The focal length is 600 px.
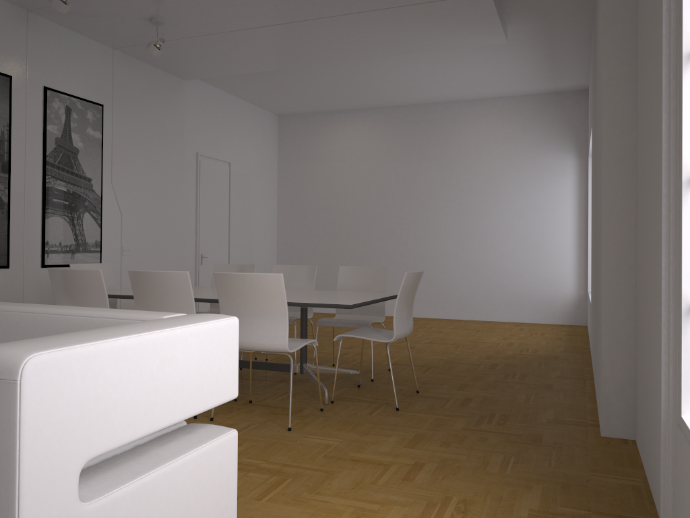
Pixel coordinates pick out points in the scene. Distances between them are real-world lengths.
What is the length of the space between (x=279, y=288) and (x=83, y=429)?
7.40ft

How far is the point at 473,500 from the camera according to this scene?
8.37ft

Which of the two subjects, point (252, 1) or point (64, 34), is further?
point (64, 34)

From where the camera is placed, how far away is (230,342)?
71.9 inches

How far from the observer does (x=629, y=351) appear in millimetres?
3416

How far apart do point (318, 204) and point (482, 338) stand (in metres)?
4.19

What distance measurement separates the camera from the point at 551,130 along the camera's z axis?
906 cm

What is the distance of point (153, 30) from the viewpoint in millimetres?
6150

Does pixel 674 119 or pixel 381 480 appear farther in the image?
pixel 381 480

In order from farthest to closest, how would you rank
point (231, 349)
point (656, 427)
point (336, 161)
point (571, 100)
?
point (336, 161) → point (571, 100) → point (656, 427) → point (231, 349)

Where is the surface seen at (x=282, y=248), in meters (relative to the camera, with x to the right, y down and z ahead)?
(-1.12, 0.04, 10.69)

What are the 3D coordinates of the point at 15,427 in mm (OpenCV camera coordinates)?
(-632, 347, 1145)

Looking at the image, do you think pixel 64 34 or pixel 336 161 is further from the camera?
pixel 336 161

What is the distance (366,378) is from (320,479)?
228 cm

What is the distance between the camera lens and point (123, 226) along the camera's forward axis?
22.6 feet

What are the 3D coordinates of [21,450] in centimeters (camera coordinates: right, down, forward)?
(-62, 39, 115)

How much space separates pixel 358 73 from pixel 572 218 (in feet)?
12.6

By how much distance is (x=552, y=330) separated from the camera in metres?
8.22

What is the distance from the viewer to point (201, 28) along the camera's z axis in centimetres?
610

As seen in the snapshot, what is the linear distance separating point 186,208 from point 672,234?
7074 mm

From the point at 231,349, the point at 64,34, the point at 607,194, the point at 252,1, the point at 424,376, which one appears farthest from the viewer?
the point at 64,34

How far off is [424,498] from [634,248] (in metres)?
1.90

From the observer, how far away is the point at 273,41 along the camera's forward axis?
6.45 m
